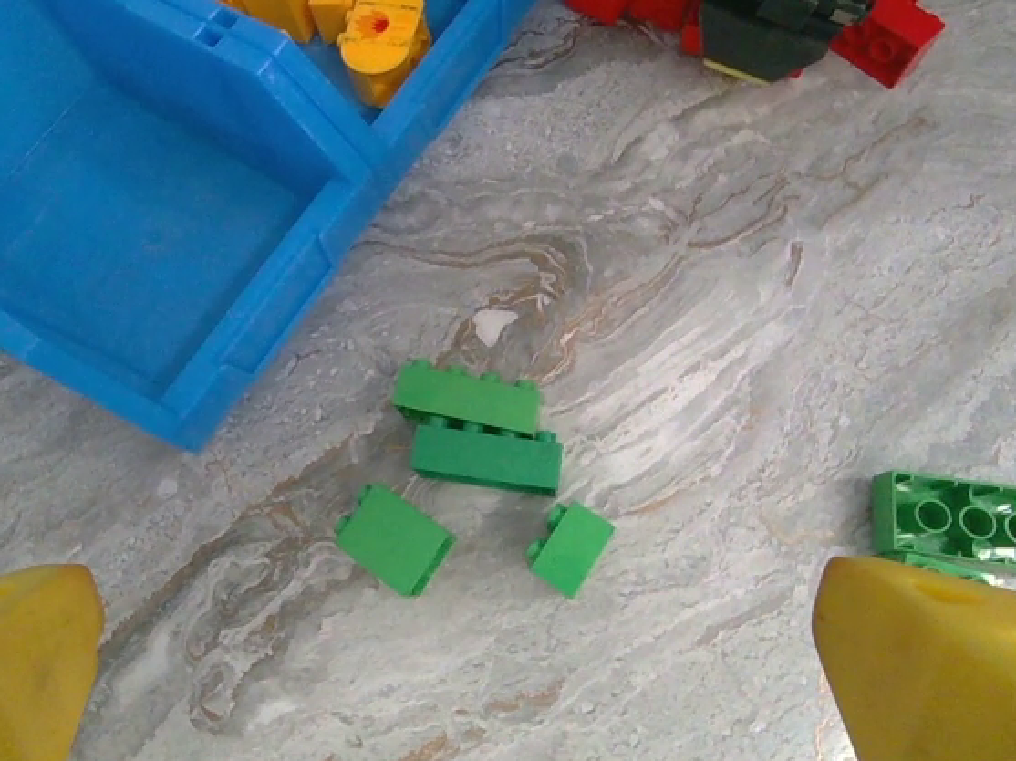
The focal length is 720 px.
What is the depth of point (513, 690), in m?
0.301
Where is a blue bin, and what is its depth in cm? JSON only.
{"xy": [132, 177], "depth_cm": 41.4}
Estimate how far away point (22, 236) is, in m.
0.411
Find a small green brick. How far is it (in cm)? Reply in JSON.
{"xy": [467, 455], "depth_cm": 30.6}
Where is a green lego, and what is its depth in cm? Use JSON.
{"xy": [394, 541], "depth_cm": 29.7}
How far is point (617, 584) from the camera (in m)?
0.309
